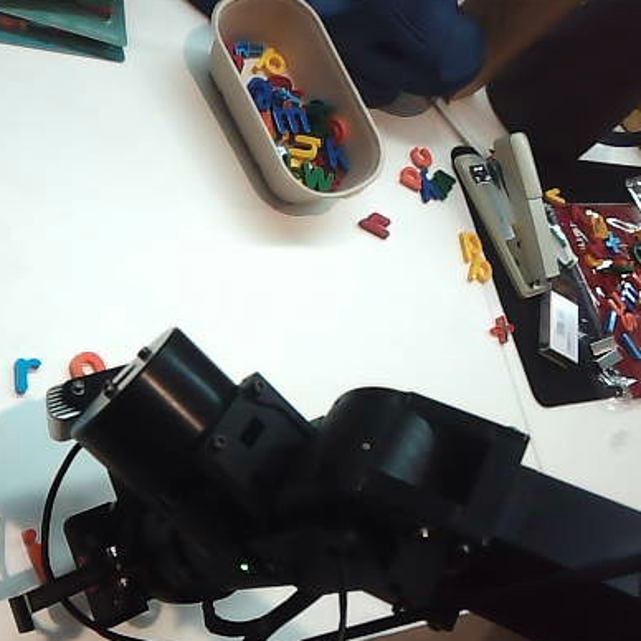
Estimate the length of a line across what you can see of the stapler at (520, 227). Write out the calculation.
Actual size ≈ 14.5 cm
Edge pixels: (492, 157), (546, 291)
Apparent size = √((546 − 492)² + (291 − 157)²) = 144 px
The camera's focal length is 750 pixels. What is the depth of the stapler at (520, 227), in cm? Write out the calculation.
Depth = focal length × actual size / apparent size = 750 × 14.5 / 144 = 75.5 cm
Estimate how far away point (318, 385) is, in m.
0.599
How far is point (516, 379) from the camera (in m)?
0.713
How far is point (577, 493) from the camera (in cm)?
23.6
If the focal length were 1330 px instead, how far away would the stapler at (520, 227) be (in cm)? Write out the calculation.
Depth = focal length × actual size / apparent size = 1330 × 14.5 / 144 = 133.9 cm
